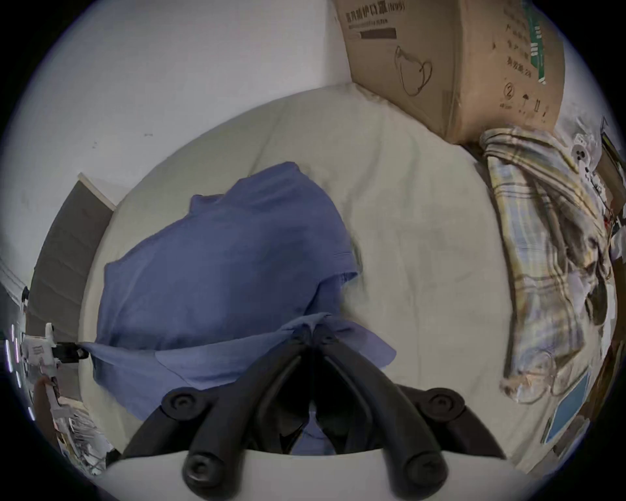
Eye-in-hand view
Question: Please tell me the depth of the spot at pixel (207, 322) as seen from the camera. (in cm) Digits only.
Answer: 18.3

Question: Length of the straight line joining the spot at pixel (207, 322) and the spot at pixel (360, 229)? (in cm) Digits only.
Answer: 20.6

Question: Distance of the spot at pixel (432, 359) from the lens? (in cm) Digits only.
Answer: 12.0

